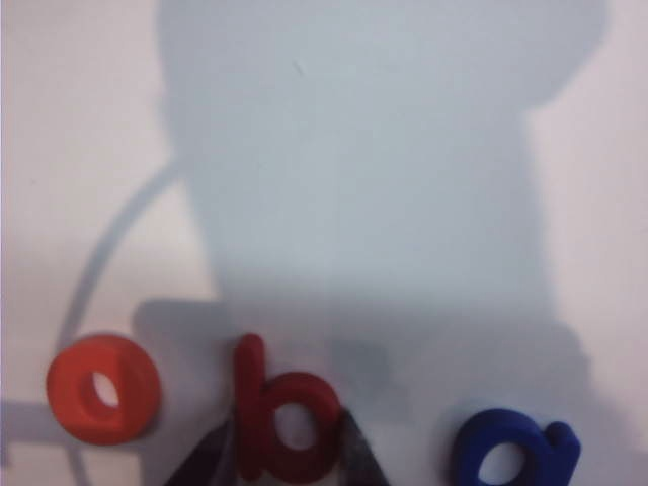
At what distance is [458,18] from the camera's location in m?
0.080

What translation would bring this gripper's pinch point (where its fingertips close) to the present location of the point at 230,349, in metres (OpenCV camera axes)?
(-0.012, -0.014, 0.002)

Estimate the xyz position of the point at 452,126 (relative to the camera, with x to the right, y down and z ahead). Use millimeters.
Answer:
(22, -21, 84)

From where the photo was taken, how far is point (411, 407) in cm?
9.7

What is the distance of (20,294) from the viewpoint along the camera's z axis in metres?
0.100

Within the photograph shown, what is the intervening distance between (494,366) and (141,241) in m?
0.076

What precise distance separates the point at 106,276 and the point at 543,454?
0.096 m

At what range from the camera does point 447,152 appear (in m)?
0.085

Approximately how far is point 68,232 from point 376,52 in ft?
0.234

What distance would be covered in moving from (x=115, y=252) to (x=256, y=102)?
4.3 cm

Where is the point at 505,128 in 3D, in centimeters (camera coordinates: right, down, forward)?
(3.2, -2.0, 8.3)

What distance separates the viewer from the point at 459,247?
0.088m

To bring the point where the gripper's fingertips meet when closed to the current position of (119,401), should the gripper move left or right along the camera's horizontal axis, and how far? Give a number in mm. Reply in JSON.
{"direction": "left", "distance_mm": 35}

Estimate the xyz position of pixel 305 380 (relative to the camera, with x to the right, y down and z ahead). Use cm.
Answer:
(-0.5, 2.8, 9.3)

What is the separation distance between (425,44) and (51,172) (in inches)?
3.03

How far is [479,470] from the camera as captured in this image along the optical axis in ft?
0.308

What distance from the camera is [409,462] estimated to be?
100 mm

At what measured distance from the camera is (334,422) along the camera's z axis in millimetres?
92

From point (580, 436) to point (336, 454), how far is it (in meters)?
0.050

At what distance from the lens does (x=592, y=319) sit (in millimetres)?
89

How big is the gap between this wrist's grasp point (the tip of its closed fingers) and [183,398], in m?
0.024
